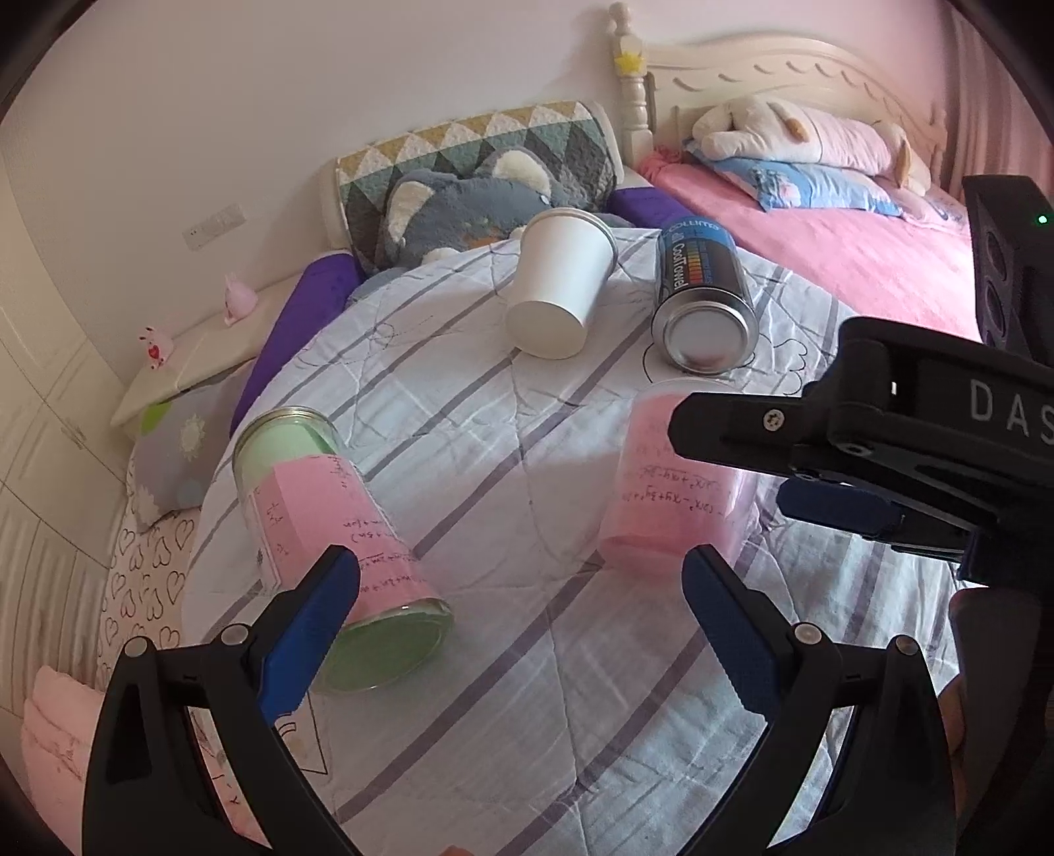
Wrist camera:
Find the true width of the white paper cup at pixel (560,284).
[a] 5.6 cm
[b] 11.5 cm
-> [a]
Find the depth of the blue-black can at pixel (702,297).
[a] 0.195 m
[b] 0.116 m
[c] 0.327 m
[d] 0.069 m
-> [a]
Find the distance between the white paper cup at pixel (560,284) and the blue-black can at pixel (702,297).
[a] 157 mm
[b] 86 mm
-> [b]
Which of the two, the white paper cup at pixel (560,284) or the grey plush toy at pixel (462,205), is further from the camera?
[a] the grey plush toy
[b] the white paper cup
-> [a]
